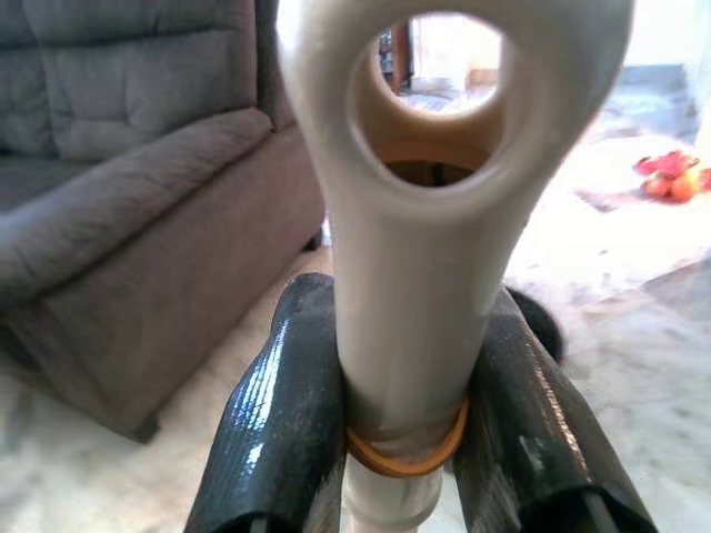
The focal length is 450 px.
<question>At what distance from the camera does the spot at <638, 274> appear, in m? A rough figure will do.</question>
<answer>1.20</answer>
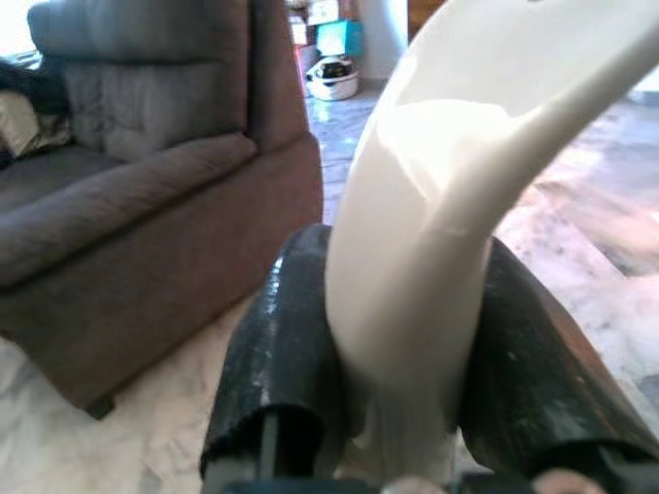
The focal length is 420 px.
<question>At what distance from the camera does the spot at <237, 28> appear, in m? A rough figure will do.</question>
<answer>0.96</answer>
